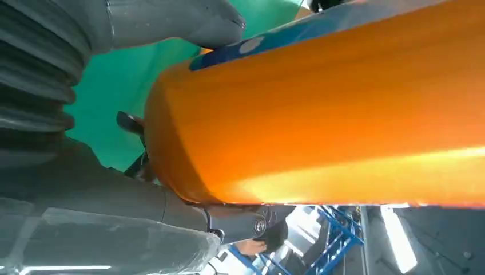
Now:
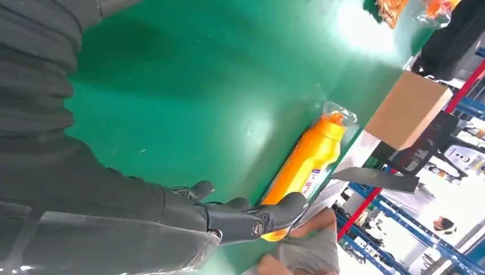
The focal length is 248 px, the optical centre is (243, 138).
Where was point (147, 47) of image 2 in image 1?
out of view
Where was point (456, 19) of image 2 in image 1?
out of view
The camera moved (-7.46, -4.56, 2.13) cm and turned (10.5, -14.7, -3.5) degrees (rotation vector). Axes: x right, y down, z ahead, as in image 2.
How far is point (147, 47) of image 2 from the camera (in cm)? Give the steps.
In image 1: out of view, so can't triangulate
Estimated depth ≈ 16.3 cm
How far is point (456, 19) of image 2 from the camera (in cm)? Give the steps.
In image 1: out of view, so can't triangulate
Estimated depth ≈ 64.1 cm
